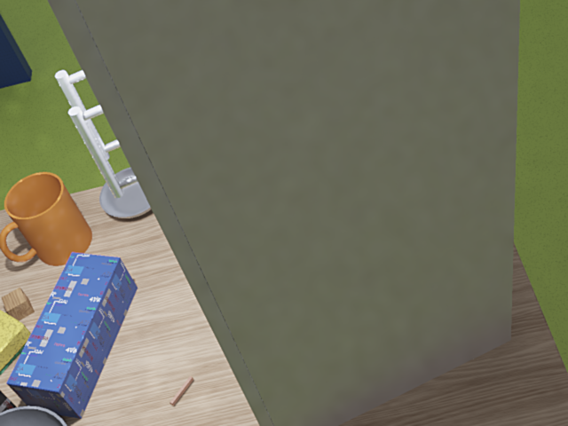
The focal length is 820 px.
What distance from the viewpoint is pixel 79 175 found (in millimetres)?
2213

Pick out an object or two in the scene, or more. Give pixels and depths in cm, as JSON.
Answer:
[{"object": "mug", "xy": [48, 226], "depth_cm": 111.9}]

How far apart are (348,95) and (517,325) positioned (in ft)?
1.63

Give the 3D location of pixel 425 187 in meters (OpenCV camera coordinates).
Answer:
(0.122, -0.022, 0.706)

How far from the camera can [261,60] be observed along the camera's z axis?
1.788 feet

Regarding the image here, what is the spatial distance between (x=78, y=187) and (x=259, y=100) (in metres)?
1.70

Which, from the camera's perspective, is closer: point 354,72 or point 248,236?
point 354,72

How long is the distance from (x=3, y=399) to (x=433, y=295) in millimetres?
550

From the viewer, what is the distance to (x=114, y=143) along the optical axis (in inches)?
33.47

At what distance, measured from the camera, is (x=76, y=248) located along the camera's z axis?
1.17 metres

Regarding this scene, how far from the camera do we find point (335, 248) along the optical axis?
2.344 ft

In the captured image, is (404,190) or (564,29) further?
(564,29)

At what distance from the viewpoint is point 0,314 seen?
110.0 centimetres

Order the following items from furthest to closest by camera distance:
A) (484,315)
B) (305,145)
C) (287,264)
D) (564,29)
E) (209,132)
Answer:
(564,29) > (484,315) > (287,264) > (305,145) > (209,132)

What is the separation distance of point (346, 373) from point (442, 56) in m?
0.39

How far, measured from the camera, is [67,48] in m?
2.60

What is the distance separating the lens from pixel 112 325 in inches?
41.99

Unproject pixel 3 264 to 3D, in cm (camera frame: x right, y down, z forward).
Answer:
(-41.4, 7.5, 120.6)
